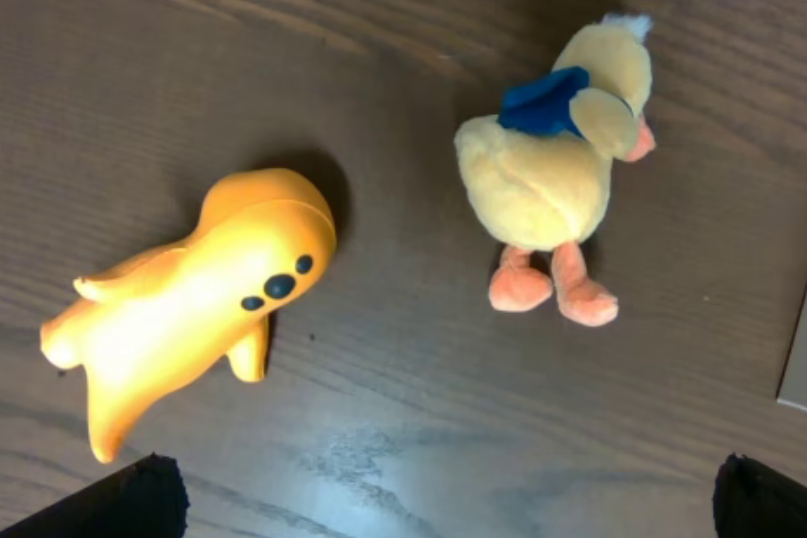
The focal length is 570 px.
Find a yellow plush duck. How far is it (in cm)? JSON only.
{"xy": [537, 150], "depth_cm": 24.4}
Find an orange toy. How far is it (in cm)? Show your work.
Pixel: (167, 313)
Edges: (88, 384), (330, 217)
Size in pixels = sqrt((330 - 88)^2 + (384 - 217)^2) = 294 px
Actual size ≈ 12.7 cm
Depth = focal length * actual size / size in pixels = 570 * 12.7 / 294 = 24.6 cm
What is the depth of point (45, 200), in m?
0.301
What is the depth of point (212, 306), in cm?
24.3
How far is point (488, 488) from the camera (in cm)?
30.5
